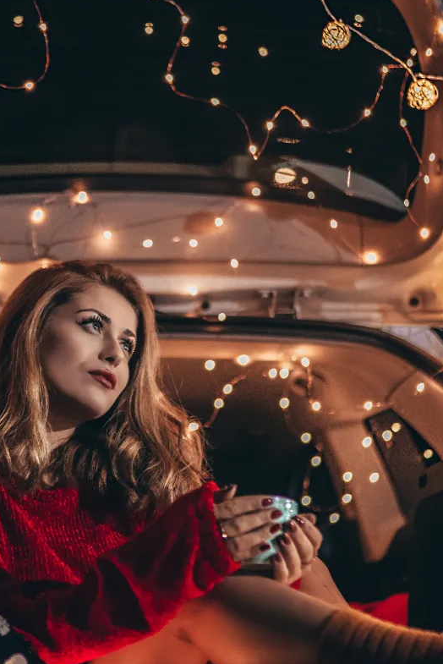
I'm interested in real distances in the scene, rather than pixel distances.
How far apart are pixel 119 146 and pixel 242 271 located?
394mm

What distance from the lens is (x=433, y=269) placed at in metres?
2.21

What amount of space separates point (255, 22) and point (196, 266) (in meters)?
0.54

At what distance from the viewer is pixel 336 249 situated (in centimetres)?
224

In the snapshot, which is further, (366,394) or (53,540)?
(366,394)

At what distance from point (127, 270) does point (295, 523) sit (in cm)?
88

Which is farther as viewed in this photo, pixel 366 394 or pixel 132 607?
pixel 366 394

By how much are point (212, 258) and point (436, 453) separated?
0.64 meters

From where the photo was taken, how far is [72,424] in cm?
185

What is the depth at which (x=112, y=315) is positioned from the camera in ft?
6.11

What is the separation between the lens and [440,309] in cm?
221

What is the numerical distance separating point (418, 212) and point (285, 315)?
382 mm

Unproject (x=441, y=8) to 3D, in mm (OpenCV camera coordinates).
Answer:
(434, -639, 1952)

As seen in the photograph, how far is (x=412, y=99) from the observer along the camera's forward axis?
2093mm

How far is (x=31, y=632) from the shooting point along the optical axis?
1.33m

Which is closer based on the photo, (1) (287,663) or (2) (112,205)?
(1) (287,663)

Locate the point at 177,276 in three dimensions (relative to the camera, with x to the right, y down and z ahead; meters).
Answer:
(-0.10, -0.12, 2.16)

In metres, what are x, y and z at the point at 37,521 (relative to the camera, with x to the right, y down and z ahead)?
(-0.31, 0.32, 1.66)

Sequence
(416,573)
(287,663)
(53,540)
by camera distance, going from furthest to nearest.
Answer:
(416,573) > (53,540) > (287,663)

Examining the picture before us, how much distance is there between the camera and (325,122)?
2232 mm

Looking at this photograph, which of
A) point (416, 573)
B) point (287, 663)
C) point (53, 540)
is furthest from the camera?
point (416, 573)

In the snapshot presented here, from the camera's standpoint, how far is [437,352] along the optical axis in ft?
6.98

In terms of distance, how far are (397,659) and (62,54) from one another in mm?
1458
